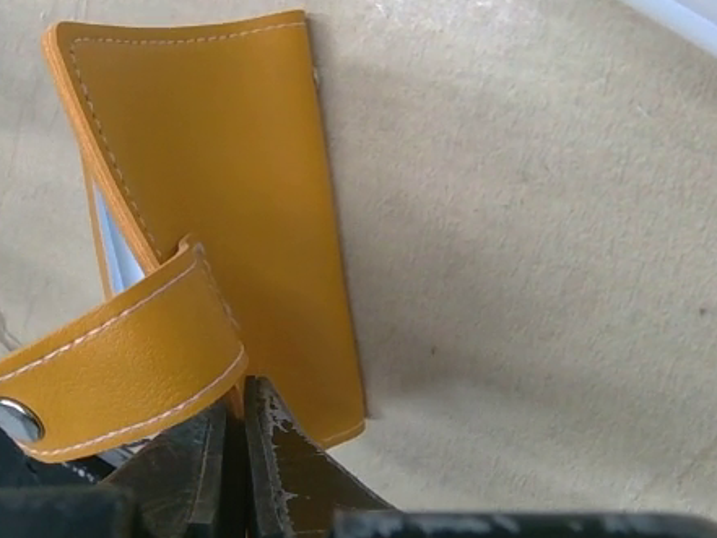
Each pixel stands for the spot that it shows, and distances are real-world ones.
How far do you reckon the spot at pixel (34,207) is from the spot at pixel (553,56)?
171 mm
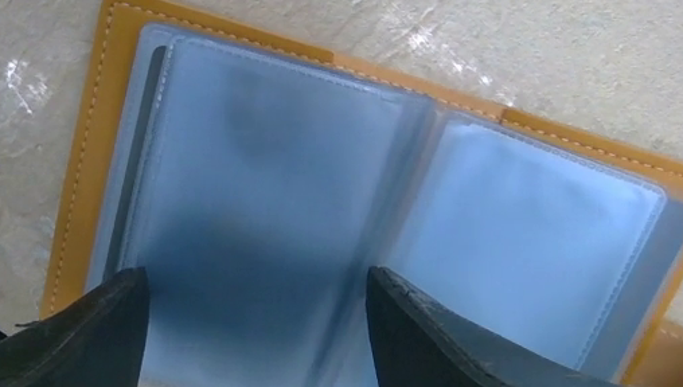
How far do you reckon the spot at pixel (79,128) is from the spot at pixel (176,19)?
39 mm
